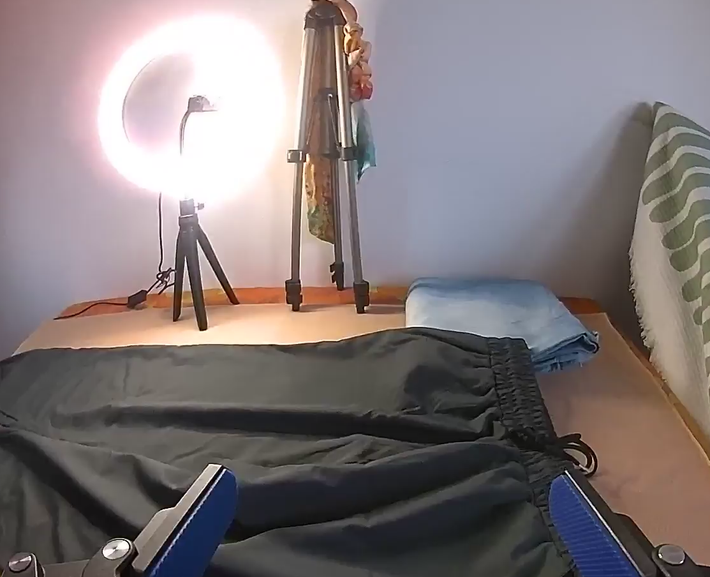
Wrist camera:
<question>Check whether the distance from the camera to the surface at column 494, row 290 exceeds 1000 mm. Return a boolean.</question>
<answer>false</answer>
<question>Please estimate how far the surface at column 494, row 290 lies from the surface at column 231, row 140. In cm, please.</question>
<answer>49.3 cm</answer>
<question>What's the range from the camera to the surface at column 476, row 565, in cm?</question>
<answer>22.2 cm</answer>
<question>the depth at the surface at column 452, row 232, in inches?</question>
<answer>25.6 in</answer>
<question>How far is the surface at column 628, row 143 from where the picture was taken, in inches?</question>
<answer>21.1 in</answer>
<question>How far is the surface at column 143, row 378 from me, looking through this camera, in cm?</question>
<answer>45.9 cm</answer>
